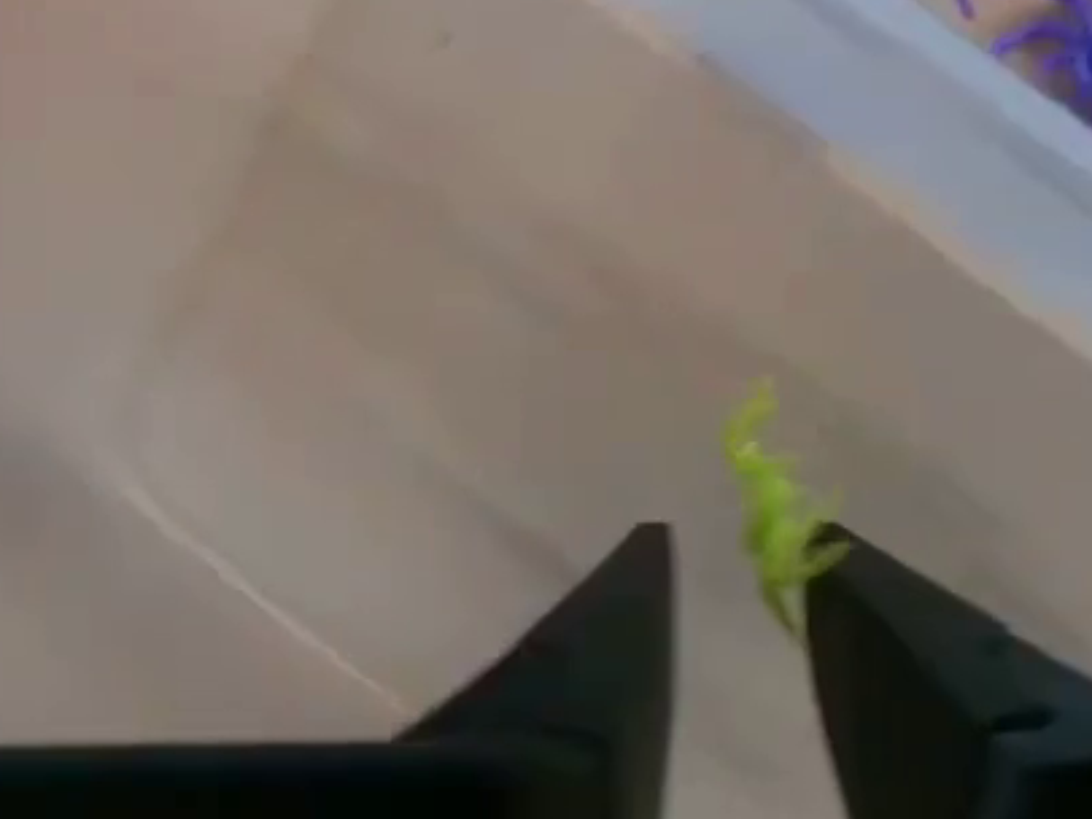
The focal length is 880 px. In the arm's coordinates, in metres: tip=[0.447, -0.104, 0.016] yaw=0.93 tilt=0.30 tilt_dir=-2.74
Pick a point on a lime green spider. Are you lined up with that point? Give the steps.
Lime green spider: pixel (772, 523)
Spot straight below the gripper: (764, 528)
Gap right in the picture ~ 0.001 m
Gap up in the picture ~ 0.002 m
Picture right, in the arm's axes = (cos(yaw), sin(yaw)) = (cos(0.93), sin(0.93)) = (0.598, 0.802)
Picture up, in the arm's axes = (-sin(yaw), cos(yaw)) = (-0.802, 0.598)
Move = gap right * picture right + gap up * picture up = 0.001 * (0.598, 0.802) + 0.002 * (-0.802, 0.598) = (-0.001, 0.002) m
Goal = tip + move = (0.447, -0.104) + (-0.001, 0.002) = (0.446, -0.102) m
Length of the move = sqrt((-0.001)**2 + 0.002**2) = 0.002 m
Lined up (within 0.02 m)? 0.002 < 0.02, so yes
